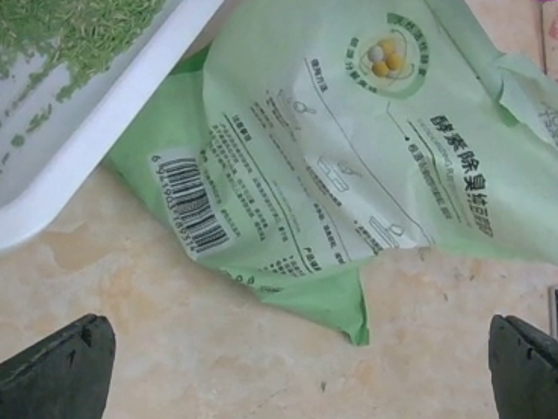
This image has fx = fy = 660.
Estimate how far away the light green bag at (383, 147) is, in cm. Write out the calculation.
True size ≈ 20.2 cm
Edge pixels: (236, 279), (494, 48)
Size in pixels = √((494 - 236)² + (279 - 48)²) = 346 px
Depth = focal length × true size / size in pixels = 660 × 20.2 / 346 = 38.5 cm
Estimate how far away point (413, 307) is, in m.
0.540
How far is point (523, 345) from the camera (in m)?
0.125
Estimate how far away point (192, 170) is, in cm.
40.0
